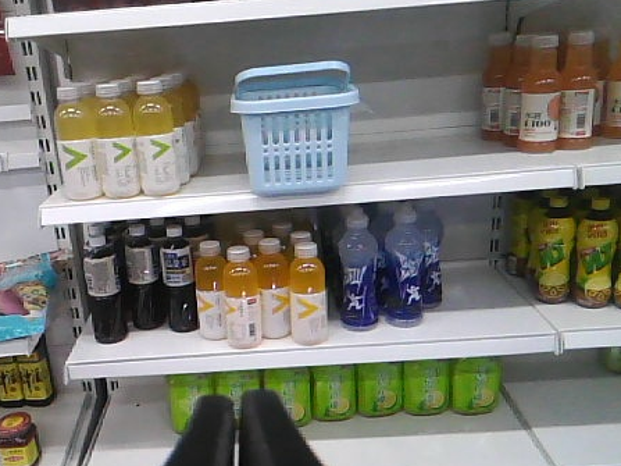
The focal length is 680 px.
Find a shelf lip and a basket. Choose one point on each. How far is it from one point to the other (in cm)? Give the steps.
Shelf lip: pixel (227, 7), depth ≈ 102.1 cm
Basket: pixel (292, 107), depth ≈ 102.6 cm
Difference in the image plane ≈ 17.6 cm
Depth difference = 102.6 - 102.1 = 0.5 cm
Straight-line distance = √(difference in the image plane² + depth difference²) = √(17.6² + 0.5²) = 17.6 cm
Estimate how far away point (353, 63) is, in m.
1.41
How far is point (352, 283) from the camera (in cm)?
126.8
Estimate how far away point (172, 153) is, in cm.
113.4
